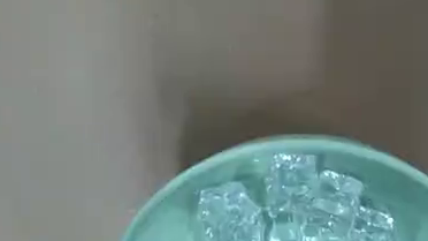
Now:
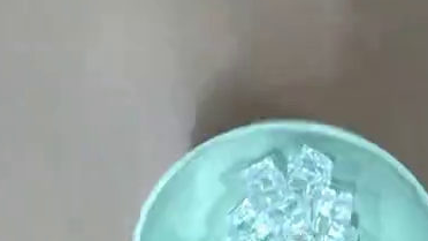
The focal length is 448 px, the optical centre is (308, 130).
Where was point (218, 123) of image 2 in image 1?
[212, 136]
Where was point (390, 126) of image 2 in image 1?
[422, 139]
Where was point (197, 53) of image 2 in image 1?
[187, 50]
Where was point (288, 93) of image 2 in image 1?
[298, 99]
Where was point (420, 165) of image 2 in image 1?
out of view
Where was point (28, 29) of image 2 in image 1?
out of view
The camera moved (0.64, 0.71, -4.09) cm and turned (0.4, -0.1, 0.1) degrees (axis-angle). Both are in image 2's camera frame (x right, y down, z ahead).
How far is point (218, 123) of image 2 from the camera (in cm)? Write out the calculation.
Same point in image 1: (212, 136)
Lens distortion: small
Corrected for the turn = (212, 136) rotated by (-0.4, 0.1, -0.1) degrees = (213, 139)
Disparity in y = 139 - 123 = 16 px
Pixels from centre = 139 - 130 = 9 px
Depth = (focal length * move down - pixels from centre * move ahead) / disparity = (448 * 0.71 - 9 * (-4.09)) / 16 = (318.08 - (-36.81)) / 16 = 354.89 / 16 = 22.2 cm
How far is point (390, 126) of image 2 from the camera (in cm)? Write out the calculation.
Same point in image 1: (422, 139)
Lens distortion: small
Corrected for the turn = (422, 139) rotated by (-0.4, 0.1, -0.1) degrees = (423, 142)
Disparity in x = 423 - 390 = 33 px
Pixels from centre = 423 - 308 = 115 px
Depth = (focal length * move right - pixels from centre * move ahead) / disparity = (448 * 0.64 - 115 * (-4.09)) / 33 = (286.72 - (-470.35)) / 33 = 757.07 / 33 = 22.9 cm
